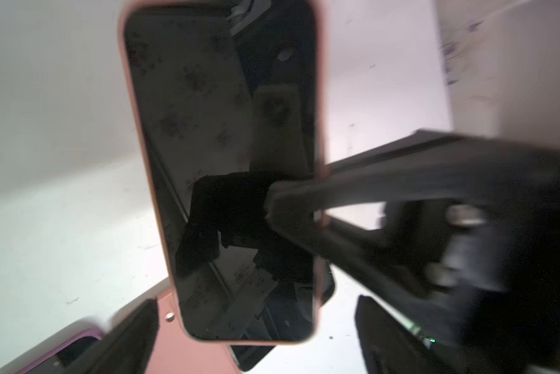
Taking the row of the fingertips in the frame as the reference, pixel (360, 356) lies below it.
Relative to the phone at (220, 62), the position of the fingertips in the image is lower.
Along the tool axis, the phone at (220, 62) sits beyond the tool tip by 3 centimeters.
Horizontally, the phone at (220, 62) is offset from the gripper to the left.
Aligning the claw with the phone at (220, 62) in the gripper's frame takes 1 centimeter left and 9 centimeters up.
